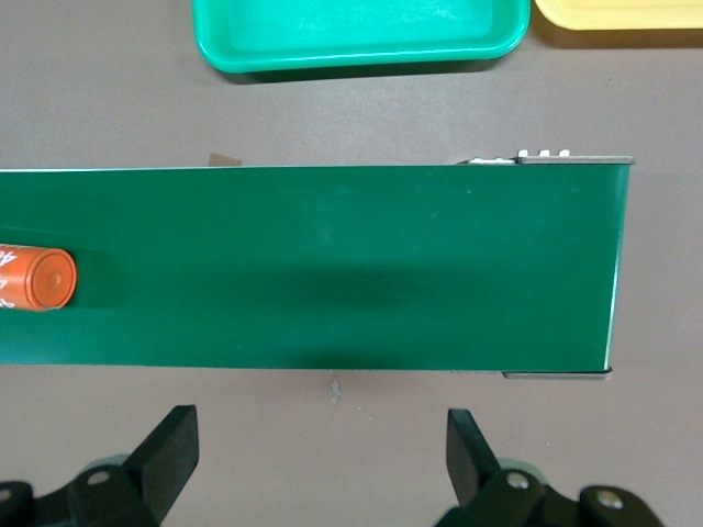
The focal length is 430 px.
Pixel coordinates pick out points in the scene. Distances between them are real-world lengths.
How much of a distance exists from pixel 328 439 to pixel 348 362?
5.32 inches

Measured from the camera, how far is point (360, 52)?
326 mm

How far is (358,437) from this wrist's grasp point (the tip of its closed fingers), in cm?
26.4

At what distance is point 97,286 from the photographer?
0.32 m

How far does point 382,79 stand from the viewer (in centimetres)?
34.7

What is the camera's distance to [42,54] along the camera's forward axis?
14.08 inches

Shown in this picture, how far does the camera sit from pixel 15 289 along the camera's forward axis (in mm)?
279

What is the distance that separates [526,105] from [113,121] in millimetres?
349

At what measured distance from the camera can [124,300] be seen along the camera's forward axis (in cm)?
31.5

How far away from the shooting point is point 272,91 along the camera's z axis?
35.3cm

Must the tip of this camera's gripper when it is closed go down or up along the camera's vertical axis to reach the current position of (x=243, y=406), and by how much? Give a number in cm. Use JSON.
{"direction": "down", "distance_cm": 7.6}

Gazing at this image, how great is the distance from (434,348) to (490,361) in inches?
1.66

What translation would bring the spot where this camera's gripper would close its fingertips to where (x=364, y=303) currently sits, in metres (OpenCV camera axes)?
(0.018, -0.032, 0.143)

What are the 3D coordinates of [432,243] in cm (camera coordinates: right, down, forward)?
(5.4, -1.5, 29.7)

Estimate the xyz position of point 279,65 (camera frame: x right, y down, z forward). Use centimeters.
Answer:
(-5.8, -15.5, 32.7)

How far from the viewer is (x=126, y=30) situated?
1.150 feet

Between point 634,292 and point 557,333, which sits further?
point 634,292

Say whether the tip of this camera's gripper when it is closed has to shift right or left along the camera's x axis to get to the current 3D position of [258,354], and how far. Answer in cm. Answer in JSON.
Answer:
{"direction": "left", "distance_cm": 6.0}

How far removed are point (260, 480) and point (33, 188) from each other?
324 mm

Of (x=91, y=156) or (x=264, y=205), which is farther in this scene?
(x=91, y=156)

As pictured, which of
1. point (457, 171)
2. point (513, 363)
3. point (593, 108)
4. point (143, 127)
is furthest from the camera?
point (143, 127)

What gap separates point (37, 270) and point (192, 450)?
0.22 m

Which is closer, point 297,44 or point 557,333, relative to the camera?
point 557,333

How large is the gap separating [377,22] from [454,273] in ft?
0.69

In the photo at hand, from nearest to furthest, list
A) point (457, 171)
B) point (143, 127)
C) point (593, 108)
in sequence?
point (457, 171) < point (593, 108) < point (143, 127)

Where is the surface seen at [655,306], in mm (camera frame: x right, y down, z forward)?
(263, 36, 368)

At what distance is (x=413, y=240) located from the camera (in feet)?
0.98
